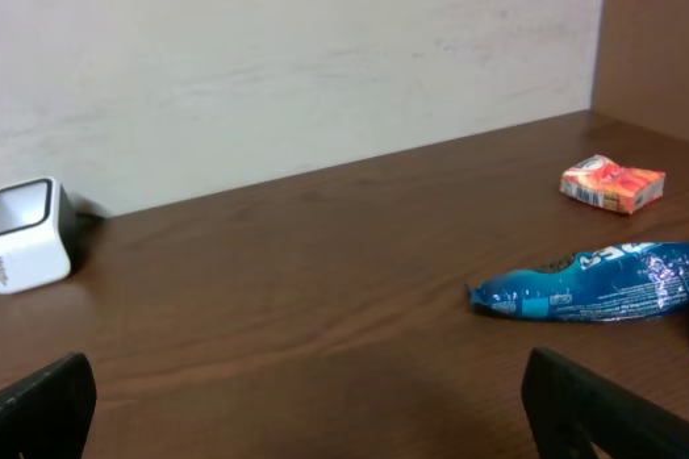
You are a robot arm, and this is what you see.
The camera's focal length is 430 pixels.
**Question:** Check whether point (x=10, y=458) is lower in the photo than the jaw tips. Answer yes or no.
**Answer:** yes

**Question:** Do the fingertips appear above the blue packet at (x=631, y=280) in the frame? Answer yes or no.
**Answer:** no

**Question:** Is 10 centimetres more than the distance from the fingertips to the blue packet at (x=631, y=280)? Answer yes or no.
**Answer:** no

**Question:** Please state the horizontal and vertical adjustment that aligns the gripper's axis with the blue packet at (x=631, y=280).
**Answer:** 22.9 centimetres right; 8.0 centimetres down

